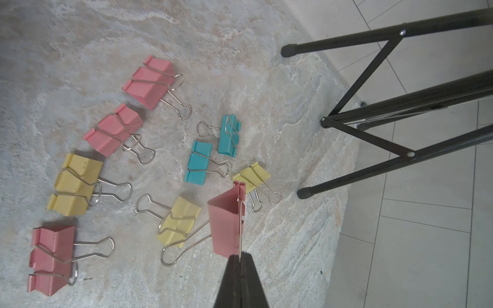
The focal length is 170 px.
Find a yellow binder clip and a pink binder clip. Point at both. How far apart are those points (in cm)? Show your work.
Yellow binder clip: at (77, 181), depth ≈ 15.7 cm
Pink binder clip: at (148, 86), depth ≈ 18.5 cm
Offset across the image ≈ 10.4 cm
Depth offset = 18.5 − 15.7 = 2.8 cm
Straight-line distance = √(offset across the image² + depth offset²) = √(10.4² + 2.8²) = 10.8 cm
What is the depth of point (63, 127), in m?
0.167
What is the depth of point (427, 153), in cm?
19.9
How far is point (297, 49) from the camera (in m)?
0.288
